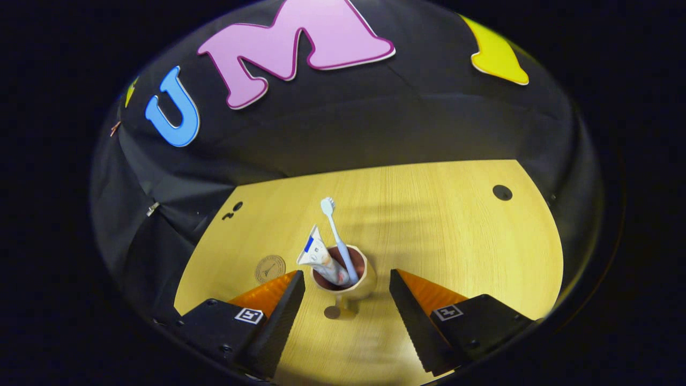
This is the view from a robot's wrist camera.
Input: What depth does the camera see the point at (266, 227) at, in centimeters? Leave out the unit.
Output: 44.8
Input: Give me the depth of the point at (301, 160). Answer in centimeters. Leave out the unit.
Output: 46.0
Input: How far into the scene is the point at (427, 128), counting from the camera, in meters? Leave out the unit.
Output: 0.313
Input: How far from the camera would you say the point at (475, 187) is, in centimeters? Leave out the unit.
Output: 31.5
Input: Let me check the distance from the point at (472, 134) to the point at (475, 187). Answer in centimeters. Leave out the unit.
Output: 14.3
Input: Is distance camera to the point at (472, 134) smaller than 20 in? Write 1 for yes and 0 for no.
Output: 1
